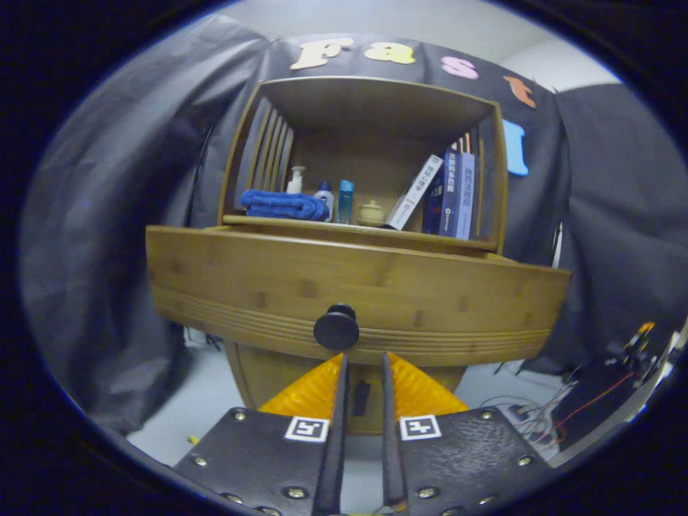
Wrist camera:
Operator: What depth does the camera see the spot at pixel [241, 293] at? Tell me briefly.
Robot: Looks like 228 millimeters.
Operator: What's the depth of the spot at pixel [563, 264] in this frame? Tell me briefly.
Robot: It's 765 millimeters away.
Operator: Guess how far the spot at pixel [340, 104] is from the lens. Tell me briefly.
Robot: Looks like 498 millimeters.
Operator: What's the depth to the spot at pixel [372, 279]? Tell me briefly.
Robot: The camera is 211 millimeters from the spot at pixel [372, 279].
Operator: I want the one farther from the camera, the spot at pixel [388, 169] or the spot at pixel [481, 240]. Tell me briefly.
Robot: The spot at pixel [388, 169] is farther.
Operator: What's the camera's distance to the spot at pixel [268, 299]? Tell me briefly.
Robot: Maybe 226 millimeters.
